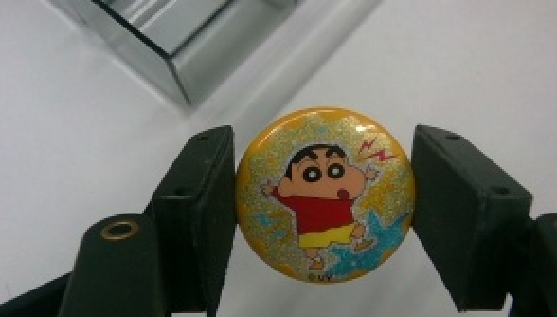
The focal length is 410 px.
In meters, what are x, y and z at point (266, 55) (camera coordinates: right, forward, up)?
(-0.005, 0.178, 0.043)

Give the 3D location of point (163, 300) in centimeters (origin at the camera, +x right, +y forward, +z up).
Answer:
(-1.7, 6.0, -2.1)

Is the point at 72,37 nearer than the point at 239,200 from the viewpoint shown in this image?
No

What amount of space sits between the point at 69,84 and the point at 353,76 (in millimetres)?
118

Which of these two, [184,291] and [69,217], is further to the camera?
[69,217]

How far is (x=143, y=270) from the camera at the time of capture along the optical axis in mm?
61

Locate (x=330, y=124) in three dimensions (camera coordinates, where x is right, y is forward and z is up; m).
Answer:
(0.011, 0.086, 0.007)

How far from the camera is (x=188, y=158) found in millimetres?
88

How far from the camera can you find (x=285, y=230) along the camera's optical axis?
91mm

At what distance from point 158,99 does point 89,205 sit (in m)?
0.050

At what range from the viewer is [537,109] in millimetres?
166

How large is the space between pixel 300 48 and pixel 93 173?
98 mm

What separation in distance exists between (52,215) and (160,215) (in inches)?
4.26

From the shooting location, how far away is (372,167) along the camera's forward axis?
8.7 cm

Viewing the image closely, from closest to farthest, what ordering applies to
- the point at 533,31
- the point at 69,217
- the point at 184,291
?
the point at 184,291 < the point at 69,217 < the point at 533,31

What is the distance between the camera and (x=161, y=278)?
0.064 meters

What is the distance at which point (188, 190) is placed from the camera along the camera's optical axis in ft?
0.242

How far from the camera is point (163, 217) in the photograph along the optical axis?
72 millimetres

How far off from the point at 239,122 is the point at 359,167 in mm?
89

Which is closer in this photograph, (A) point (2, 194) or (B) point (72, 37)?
(A) point (2, 194)

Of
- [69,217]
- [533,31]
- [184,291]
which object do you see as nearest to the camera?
[184,291]

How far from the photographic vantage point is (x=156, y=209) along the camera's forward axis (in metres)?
0.072

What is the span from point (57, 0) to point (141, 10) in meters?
0.037
